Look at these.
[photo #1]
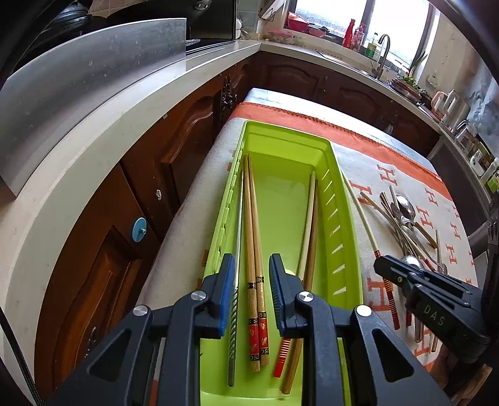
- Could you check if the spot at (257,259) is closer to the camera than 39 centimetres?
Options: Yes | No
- Yes
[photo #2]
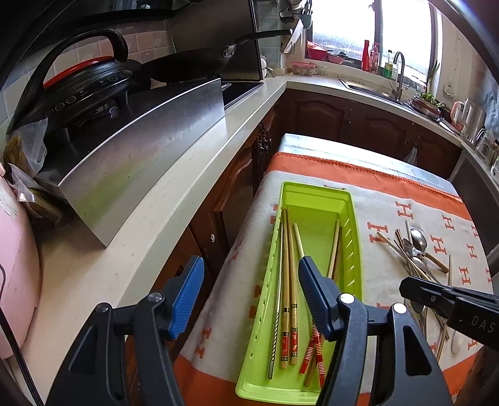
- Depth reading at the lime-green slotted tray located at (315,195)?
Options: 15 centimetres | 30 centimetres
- 30 centimetres
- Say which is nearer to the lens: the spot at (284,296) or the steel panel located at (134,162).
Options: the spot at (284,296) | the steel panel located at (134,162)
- the steel panel located at (134,162)
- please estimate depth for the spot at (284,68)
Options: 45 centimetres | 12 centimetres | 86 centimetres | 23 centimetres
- 86 centimetres
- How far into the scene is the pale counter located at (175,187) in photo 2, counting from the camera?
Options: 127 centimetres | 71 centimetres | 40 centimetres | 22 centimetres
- 22 centimetres
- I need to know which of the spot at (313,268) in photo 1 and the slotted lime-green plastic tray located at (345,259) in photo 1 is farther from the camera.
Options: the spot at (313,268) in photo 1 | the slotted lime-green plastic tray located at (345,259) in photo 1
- the spot at (313,268) in photo 1
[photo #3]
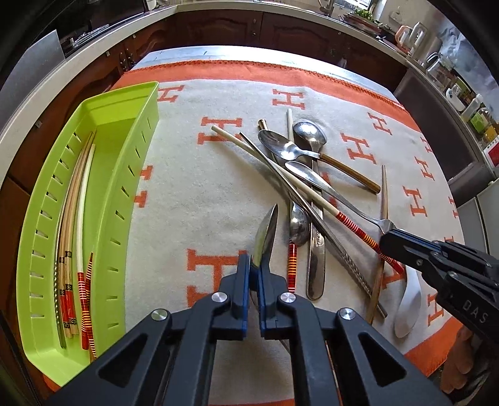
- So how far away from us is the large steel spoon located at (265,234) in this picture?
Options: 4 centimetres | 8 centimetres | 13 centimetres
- 13 centimetres
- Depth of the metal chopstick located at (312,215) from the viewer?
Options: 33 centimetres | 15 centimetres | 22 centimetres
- 15 centimetres
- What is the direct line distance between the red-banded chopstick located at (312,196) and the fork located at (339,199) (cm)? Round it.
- 3 centimetres
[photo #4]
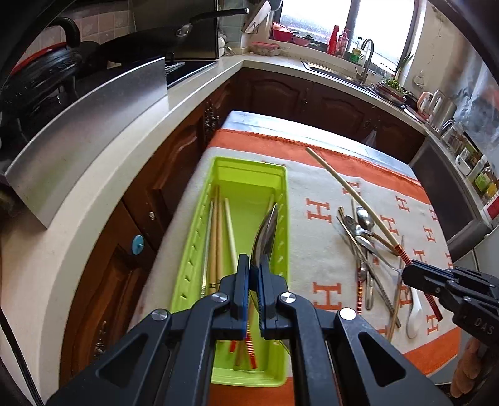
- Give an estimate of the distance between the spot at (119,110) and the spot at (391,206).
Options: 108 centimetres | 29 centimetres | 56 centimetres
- 56 centimetres
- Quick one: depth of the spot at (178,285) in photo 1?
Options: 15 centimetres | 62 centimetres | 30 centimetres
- 15 centimetres
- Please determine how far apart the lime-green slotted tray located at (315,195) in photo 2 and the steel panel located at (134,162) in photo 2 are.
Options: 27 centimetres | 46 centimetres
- 27 centimetres
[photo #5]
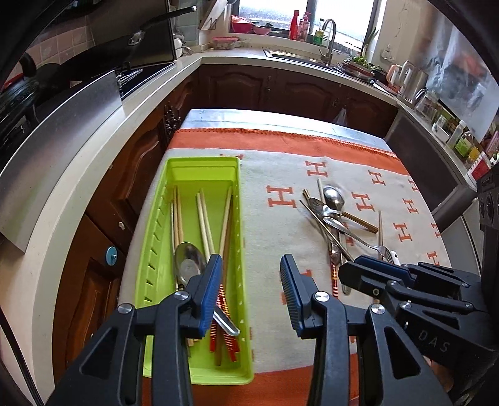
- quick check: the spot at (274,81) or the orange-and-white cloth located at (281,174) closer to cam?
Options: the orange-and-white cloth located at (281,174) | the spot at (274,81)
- the orange-and-white cloth located at (281,174)
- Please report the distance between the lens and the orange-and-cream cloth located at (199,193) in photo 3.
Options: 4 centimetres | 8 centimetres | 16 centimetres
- 16 centimetres
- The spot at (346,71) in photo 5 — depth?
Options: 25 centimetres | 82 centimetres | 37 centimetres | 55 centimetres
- 82 centimetres
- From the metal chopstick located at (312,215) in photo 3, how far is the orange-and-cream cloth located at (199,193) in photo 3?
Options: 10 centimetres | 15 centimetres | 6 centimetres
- 10 centimetres
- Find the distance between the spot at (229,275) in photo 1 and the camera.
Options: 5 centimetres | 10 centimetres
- 10 centimetres
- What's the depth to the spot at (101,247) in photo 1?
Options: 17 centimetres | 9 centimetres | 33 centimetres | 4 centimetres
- 17 centimetres
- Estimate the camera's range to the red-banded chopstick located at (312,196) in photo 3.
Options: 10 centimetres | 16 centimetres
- 16 centimetres
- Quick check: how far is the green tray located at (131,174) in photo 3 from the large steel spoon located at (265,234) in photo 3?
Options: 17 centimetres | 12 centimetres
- 12 centimetres
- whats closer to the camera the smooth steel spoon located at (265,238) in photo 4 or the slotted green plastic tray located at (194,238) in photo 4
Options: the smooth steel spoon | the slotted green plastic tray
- the smooth steel spoon
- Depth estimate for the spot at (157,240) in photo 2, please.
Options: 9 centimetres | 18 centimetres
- 18 centimetres
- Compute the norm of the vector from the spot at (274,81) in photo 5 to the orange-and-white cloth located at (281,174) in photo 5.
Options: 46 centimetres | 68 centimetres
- 68 centimetres
